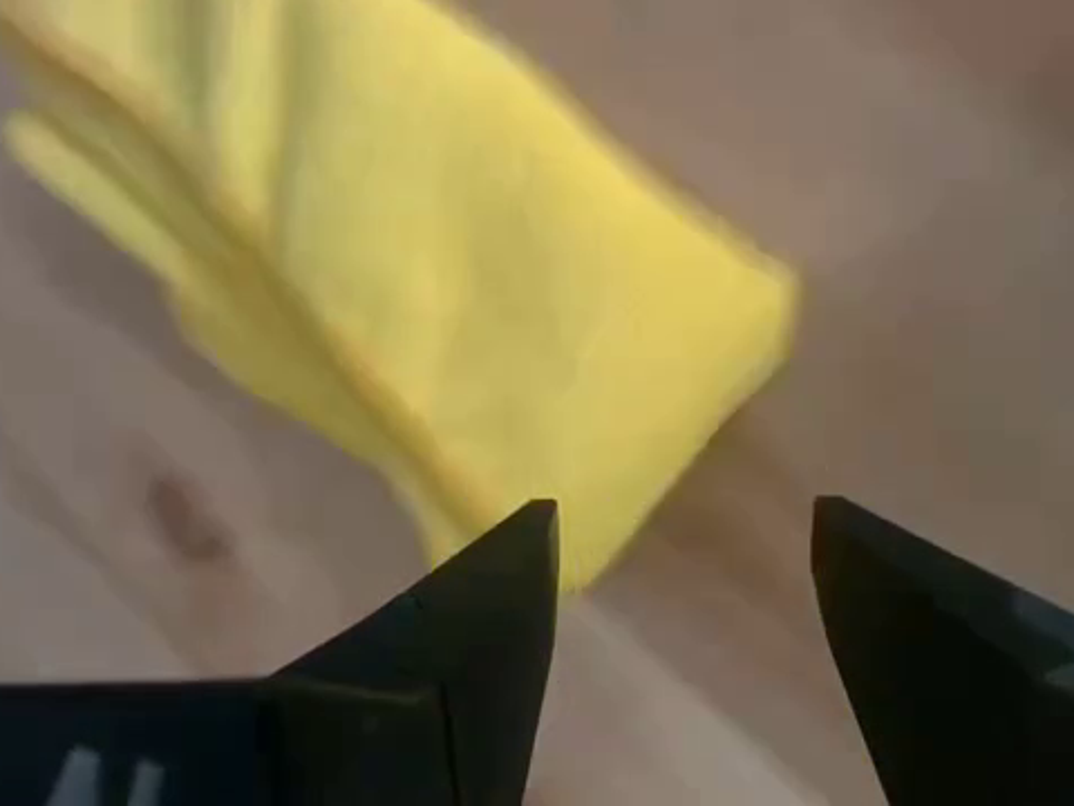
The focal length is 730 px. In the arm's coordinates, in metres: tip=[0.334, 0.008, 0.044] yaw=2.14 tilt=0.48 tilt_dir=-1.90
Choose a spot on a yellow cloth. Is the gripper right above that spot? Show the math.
Yellow cloth: pixel (444, 276)
Where the gripper would land: (741, 495)
Offset right in the image ≈ -0.071 m
Offset up in the image ≈ 0.051 m
Image right, in the arm's axes = (cos(yaw), sin(yaw)) = (cos(2.14), sin(2.14)) = (-0.539, 0.842)
Image up, in the arm's axes = (-sin(yaw), cos(yaw)) = (-0.842, -0.539)
Move = offset right · image right + offset up · image up = -0.071 · (-0.539, 0.842) + 0.051 · (-0.842, -0.539) = (-0.005, -0.087) m
Target = tip + move = (0.334, 0.008) + (-0.005, -0.087) = (0.329, -0.079) m
Distance to move = √((-0.005)² + (-0.087)²) = 0.087 m
Lined up (within 0.02 m)? 0.087 ≥ 0.02, so no
